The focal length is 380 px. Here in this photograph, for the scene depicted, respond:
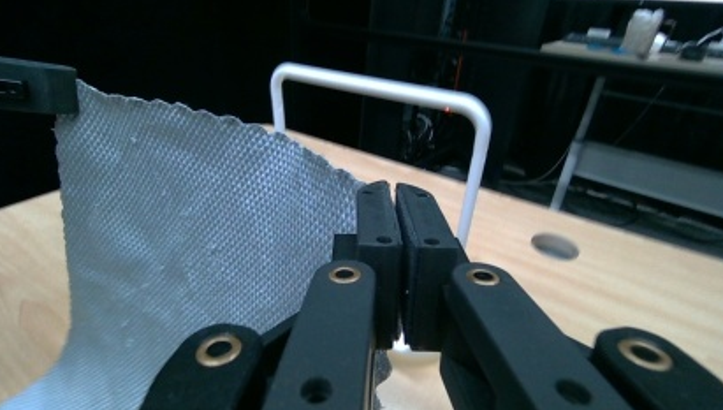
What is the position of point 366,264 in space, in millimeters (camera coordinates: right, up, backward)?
(1, -12, -78)

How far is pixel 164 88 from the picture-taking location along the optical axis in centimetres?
117.6

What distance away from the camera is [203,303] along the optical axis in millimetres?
180

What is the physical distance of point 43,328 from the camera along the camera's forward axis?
0.975 ft

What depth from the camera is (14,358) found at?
274 millimetres

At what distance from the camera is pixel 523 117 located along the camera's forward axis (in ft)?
6.29

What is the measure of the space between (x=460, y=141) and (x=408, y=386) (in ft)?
6.37

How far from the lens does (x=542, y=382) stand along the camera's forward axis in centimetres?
4.7

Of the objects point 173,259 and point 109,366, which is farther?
point 109,366

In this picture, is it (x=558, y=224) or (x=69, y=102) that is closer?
(x=69, y=102)

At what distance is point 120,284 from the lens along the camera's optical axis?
0.20 meters

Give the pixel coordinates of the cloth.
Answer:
(180,256)

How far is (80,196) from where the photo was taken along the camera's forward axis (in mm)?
193

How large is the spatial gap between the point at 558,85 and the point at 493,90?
350 mm

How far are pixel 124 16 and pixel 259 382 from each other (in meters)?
1.26

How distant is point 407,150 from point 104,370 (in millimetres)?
1727

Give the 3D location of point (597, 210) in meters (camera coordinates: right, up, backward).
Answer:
(1.094, -0.024, -1.768)

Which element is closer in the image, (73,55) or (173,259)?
(173,259)
